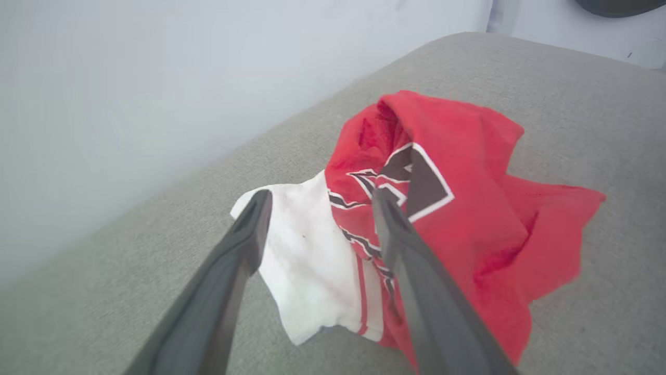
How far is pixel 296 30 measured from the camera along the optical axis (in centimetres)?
45.6

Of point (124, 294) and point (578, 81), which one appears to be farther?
point (578, 81)

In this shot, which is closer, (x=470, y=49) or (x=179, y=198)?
(x=179, y=198)

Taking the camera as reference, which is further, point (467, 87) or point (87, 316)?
point (467, 87)

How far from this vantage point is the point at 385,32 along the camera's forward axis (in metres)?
0.559

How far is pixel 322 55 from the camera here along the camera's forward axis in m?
0.508

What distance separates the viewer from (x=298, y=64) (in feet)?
1.609

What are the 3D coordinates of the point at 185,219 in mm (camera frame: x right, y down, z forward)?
(-153, 41, 262)

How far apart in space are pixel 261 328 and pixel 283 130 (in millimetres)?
262

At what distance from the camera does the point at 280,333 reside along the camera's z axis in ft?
0.553

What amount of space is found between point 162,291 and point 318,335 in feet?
0.450

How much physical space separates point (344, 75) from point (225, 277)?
1.833 feet

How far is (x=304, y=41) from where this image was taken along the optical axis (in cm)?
47.5

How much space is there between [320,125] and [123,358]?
307 mm

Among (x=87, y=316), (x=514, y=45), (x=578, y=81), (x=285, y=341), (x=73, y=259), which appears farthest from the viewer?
(x=514, y=45)

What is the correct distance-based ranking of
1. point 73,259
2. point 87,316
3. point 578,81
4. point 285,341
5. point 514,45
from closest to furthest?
point 285,341 < point 87,316 < point 73,259 < point 578,81 < point 514,45

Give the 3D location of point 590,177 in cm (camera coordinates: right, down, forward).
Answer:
(24.0, -0.1, 22.5)

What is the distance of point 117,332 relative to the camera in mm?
185

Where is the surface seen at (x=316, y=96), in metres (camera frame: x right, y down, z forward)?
(-0.034, -0.181, 0.548)

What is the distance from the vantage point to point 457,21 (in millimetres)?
663

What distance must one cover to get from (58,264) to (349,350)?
0.315 metres

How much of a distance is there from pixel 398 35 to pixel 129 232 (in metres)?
0.629

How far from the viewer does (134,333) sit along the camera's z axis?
7.17 inches
